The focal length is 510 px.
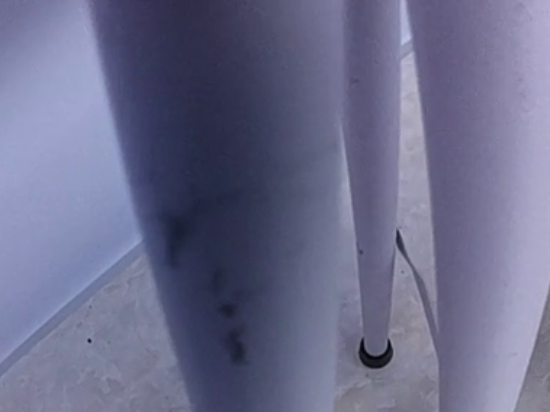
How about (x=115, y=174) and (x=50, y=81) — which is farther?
(x=115, y=174)

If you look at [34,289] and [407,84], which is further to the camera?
[407,84]

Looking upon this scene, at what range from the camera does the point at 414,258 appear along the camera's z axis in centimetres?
34.0

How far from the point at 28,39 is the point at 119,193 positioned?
15.5cm

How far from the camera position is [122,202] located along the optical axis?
1.419 ft

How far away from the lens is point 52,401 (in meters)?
0.341

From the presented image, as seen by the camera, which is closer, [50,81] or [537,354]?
[537,354]

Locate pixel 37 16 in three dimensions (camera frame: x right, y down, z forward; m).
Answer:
(-0.170, -0.140, 0.327)

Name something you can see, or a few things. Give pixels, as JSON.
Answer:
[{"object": "leg", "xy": [234, 247]}]

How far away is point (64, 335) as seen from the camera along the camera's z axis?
0.383 m

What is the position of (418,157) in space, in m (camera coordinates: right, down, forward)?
(0.117, -0.041, 0.410)

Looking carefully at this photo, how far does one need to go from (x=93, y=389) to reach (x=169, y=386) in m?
0.063

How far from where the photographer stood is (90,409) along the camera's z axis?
0.328 metres

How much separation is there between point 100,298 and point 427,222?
264mm

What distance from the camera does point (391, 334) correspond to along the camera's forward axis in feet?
1.000

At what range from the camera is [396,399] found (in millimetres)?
274

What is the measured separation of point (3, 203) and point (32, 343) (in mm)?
130

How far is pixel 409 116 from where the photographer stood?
1.474ft
